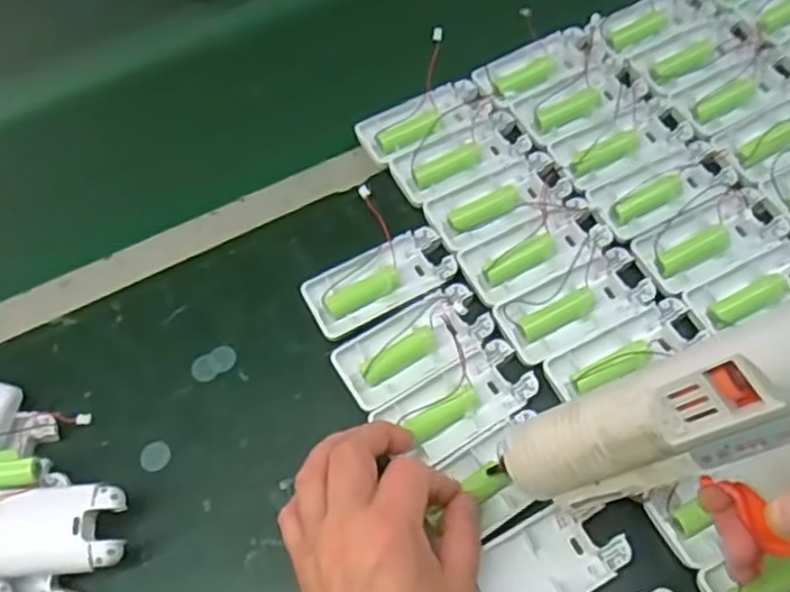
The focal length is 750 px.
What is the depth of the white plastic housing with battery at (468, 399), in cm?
43.4
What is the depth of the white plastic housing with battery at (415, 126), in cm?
54.2
